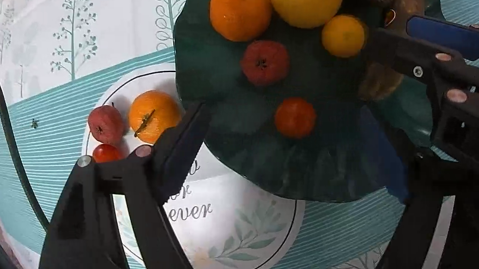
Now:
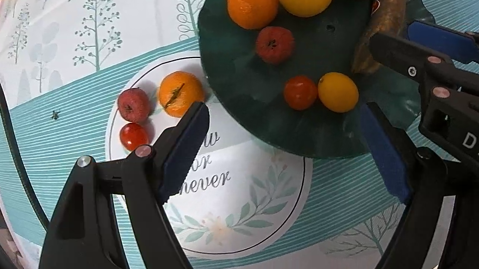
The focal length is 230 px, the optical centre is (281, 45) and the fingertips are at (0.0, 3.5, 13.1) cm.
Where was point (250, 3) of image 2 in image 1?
[236, 10]
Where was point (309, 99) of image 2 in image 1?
[305, 125]
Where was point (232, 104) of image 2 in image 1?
[213, 132]
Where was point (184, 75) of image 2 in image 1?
[157, 96]
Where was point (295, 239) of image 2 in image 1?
out of view
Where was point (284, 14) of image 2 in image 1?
[279, 24]
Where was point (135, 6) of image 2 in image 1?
[113, 6]
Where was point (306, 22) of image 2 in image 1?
[305, 35]
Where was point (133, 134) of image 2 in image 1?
[106, 156]
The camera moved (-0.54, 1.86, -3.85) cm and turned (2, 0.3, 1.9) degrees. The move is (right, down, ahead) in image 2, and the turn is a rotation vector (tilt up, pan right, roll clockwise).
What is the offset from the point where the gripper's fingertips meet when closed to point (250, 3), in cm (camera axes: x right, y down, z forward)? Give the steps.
Same point in image 1: (236, 10)
Lens distortion: small
Without the rotation = (236, 10) rotated by (-2, -0.3, -1.9) degrees = (234, 20)
Parallax in y = 20 - 3 = 17 px
Pixels from centre = 20 - 45 = -25 px
Depth = (focal length · move down - pixels from centre · move ahead) / parallax = (230 · 1.86 - (-25) · (-3.85)) / 17 = (427.8 - 96.25) / 17 = 331.55 / 17 = 19.5 cm
Right of the camera = (x - centre x) · depth / focal length = (250 - 281) · 19.5 / 230 = -2.6 cm
Down from the camera = (y - centre y) · depth / focal length = (3 - 45) · 19.5 / 230 = -3.6 cm
Offset = (right, down, depth) - fingertips = (-2.6, -3.6, 19.5) - (0.0, 3.5, 13.1) = (-2.6, -7.1, 6.4) cm
Is that point where the fingertips would close? no
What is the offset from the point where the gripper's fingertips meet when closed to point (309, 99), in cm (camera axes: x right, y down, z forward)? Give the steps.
Same point in image 1: (305, 125)
Lens distortion: too large to triangulate
Depth ≈ 17.6 cm
Right of the camera ≈ 2.2 cm
Down from the camera ≈ 4.3 cm
Offset = (right, down, depth) - fingertips = (2.2, 4.3, 17.6) - (0.0, 3.5, 13.1) = (2.2, 0.8, 4.5) cm
Is that point where the fingertips would close? no
